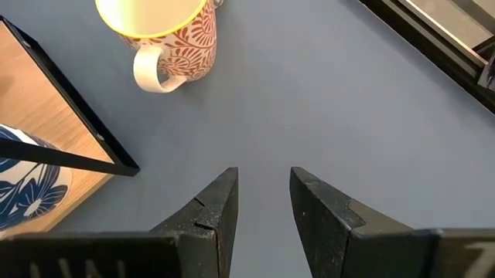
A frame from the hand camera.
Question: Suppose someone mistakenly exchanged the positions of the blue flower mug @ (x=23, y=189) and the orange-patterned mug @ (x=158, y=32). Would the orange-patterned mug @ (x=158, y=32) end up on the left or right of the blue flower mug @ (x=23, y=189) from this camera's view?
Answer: left

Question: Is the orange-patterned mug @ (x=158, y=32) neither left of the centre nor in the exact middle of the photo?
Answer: no

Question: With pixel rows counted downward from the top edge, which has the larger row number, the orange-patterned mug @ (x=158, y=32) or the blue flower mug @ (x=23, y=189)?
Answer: the blue flower mug

